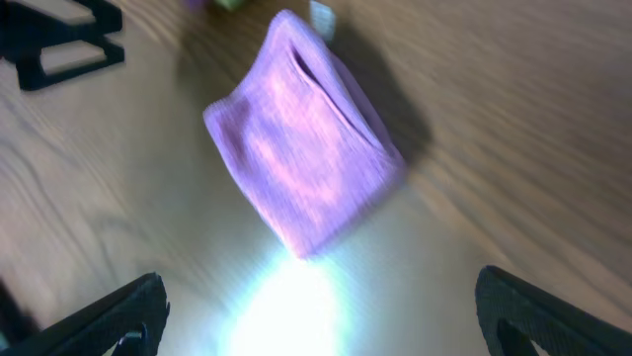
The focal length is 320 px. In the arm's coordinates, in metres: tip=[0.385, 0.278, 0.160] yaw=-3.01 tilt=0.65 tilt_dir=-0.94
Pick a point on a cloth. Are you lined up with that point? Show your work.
Cloth: at (314, 162)
Where the gripper would land if it went straight down: (387, 249)
Offset right in the picture ~ -0.043 m
Offset up in the picture ~ 0.062 m
Picture right, in the arm's axes = (cos(yaw), sin(yaw)) = (cos(-3.01), sin(-3.01)) = (-0.991, -0.131)
Picture up, in the arm's axes = (-sin(yaw), cos(yaw)) = (0.131, -0.991)
Move = offset right * picture right + offset up * picture up = -0.043 * (-0.991, -0.131) + 0.062 * (0.131, -0.991) = (0.051, -0.056) m
Goal = tip + move = (0.385, 0.278) + (0.051, -0.056) = (0.436, 0.222) m
Distance to move = sqrt(0.051**2 + (-0.056)**2) = 0.076 m
Lined up (within 0.02 m)? 0.076 >= 0.02, so no
